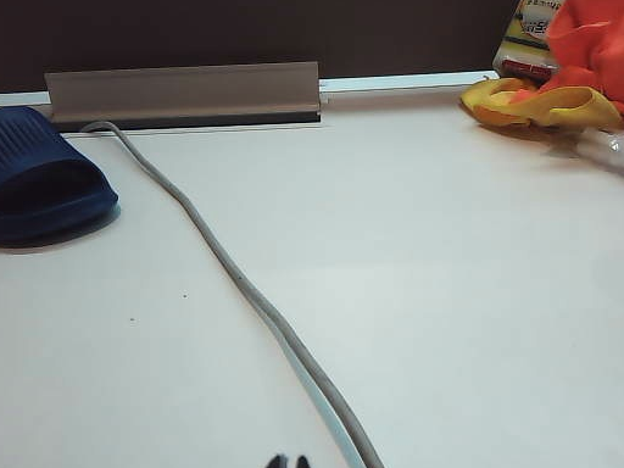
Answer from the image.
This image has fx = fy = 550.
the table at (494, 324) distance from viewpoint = 34 cm
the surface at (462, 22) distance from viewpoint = 77 cm
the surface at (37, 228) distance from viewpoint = 46 cm
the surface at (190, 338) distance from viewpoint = 35 cm
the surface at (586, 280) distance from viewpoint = 38 cm
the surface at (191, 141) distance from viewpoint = 67 cm
